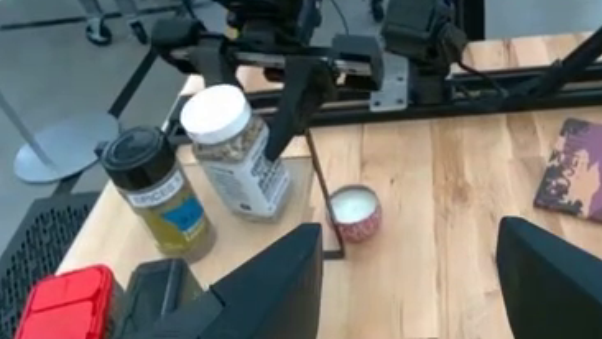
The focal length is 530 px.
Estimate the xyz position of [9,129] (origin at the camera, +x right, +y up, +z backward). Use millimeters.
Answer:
(-1251, 177, -2458)

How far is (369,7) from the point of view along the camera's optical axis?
240.8 centimetres

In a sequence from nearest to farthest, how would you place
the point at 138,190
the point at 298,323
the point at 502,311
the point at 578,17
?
the point at 298,323, the point at 138,190, the point at 502,311, the point at 578,17

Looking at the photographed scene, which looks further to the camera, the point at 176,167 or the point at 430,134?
the point at 430,134

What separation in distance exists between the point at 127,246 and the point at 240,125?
167mm

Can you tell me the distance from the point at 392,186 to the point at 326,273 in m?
0.142

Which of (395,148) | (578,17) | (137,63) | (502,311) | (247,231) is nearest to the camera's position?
(247,231)

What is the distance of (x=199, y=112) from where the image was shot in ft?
1.221

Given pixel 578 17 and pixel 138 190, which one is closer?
pixel 138 190

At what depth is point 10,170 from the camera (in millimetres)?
2219

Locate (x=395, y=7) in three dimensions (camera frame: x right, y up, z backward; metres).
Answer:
(0.113, 0.192, -0.619)

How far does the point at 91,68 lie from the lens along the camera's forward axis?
2.683m

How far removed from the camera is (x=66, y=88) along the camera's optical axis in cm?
259.5

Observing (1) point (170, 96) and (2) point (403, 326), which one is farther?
(1) point (170, 96)

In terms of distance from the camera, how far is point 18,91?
266.8 centimetres

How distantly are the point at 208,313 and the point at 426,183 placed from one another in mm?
588

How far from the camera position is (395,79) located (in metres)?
0.755

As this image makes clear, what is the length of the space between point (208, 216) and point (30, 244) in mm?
618

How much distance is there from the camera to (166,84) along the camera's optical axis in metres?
2.426

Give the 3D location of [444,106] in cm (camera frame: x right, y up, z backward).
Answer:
(19.7, 8.6, -70.8)

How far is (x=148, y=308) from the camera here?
30.0 cm

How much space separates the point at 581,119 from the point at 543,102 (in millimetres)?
55

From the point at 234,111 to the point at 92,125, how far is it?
2067 millimetres
